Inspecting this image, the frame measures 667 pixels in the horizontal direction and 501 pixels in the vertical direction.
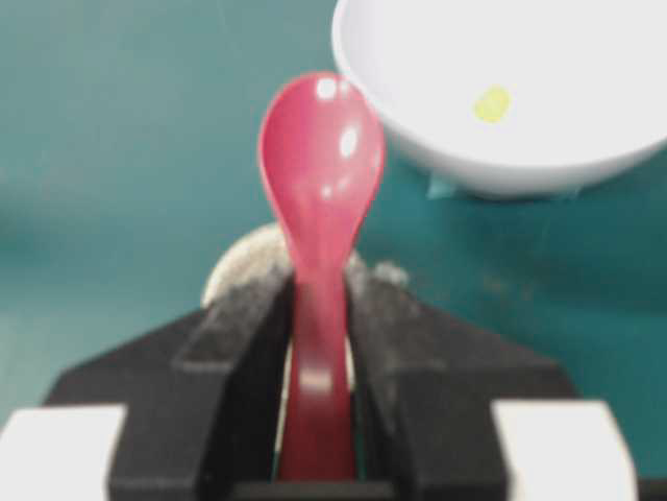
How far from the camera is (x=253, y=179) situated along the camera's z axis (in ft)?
1.054

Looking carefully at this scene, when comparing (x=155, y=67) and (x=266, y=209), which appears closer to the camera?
(x=266, y=209)

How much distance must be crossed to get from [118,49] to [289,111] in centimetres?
23.0

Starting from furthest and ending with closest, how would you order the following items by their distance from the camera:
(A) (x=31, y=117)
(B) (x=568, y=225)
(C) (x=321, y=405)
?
(A) (x=31, y=117) > (B) (x=568, y=225) > (C) (x=321, y=405)

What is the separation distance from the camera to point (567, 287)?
0.275m

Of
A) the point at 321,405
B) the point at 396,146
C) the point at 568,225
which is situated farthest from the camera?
the point at 568,225

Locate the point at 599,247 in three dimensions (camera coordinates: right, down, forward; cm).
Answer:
(11.4, -0.5, 28.5)

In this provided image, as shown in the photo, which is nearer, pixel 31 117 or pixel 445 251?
pixel 445 251

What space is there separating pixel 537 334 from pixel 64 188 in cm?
22.7

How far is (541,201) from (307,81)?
0.475ft

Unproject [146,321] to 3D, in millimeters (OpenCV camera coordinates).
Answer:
(-76, 26, 280)

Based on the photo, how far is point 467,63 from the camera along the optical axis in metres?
0.333

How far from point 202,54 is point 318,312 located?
260 millimetres

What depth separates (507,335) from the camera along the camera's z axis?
0.265m

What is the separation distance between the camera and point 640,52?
293mm

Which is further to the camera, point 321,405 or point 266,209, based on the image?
point 266,209

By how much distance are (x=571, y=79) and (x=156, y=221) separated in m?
0.205

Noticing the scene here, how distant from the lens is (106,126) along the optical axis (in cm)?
34.9

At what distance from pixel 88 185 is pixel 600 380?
9.60 inches

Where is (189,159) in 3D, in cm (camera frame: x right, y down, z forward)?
(-6.9, -4.9, 33.2)

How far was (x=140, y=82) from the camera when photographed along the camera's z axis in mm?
367

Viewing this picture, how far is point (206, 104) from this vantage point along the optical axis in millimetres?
353

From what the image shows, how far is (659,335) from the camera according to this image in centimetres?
26.0
